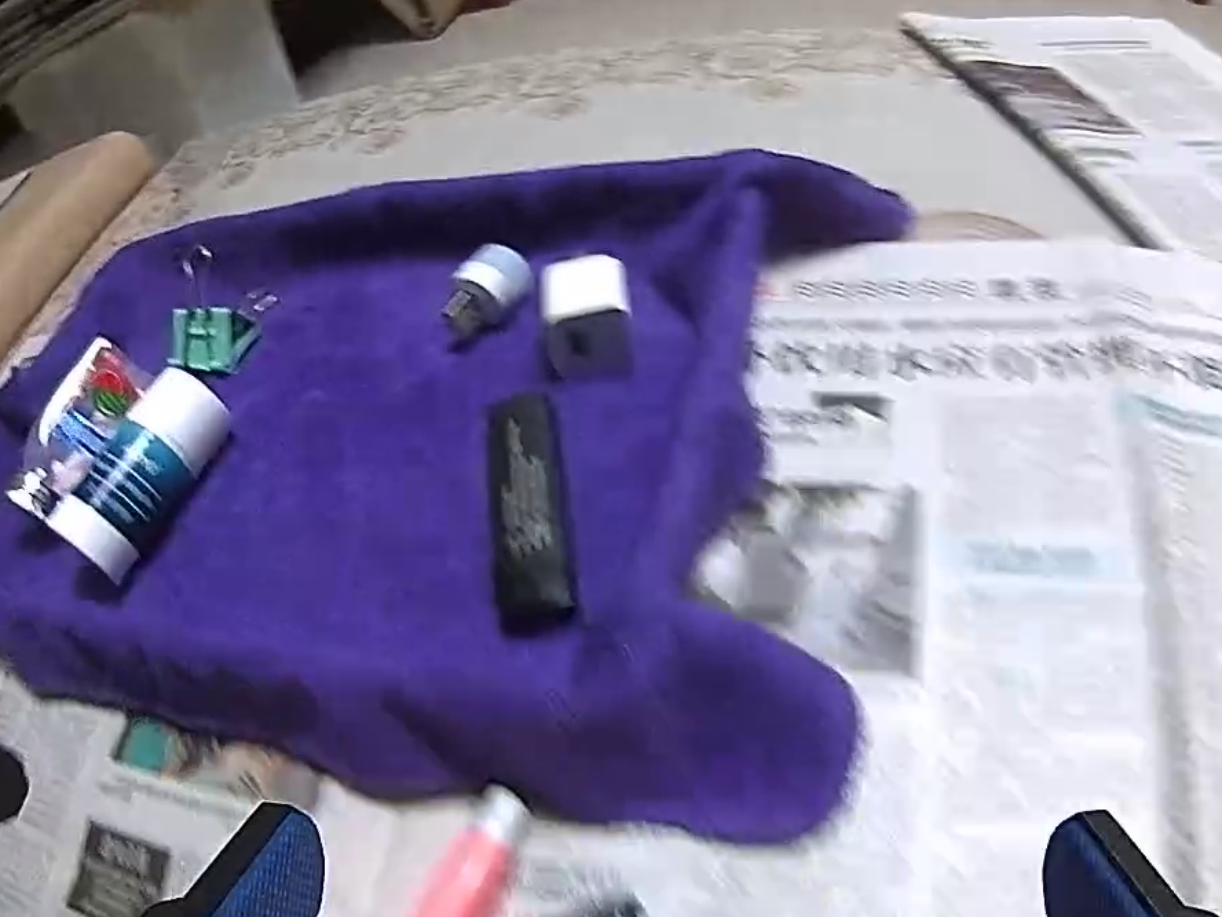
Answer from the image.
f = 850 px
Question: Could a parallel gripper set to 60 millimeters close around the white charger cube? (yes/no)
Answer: yes

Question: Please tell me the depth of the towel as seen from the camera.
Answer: about 230 millimeters

